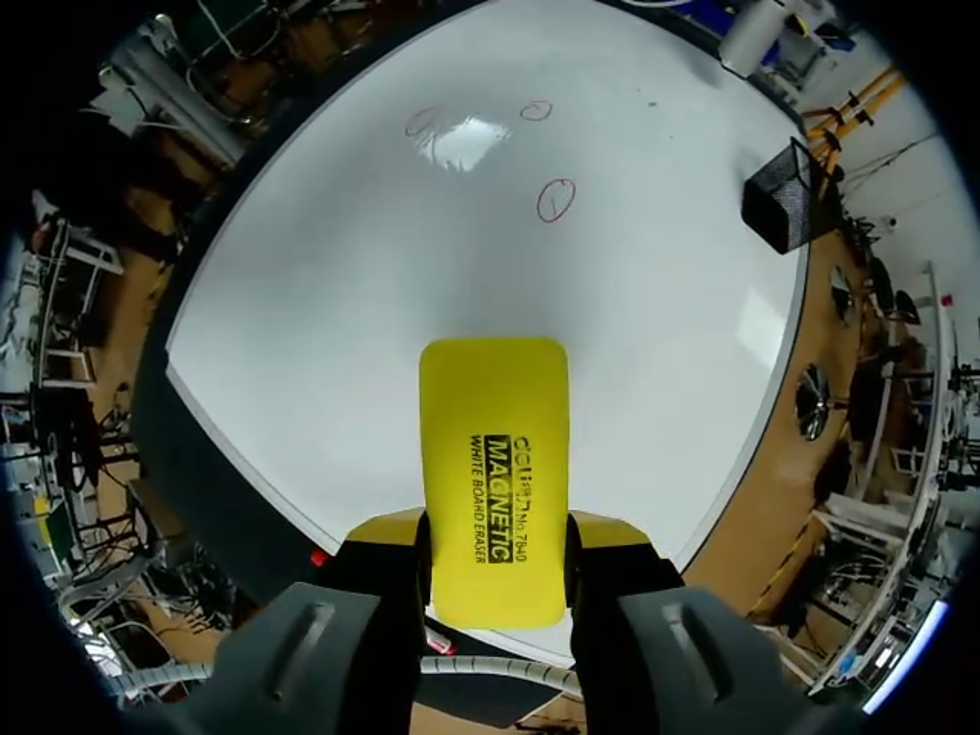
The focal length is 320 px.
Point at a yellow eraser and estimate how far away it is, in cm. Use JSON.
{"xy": [495, 394], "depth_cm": 9.6}
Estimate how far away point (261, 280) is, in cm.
23.2
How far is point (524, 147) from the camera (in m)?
0.236
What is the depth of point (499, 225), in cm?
23.3
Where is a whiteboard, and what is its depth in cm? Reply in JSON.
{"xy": [532, 172], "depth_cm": 23.5}
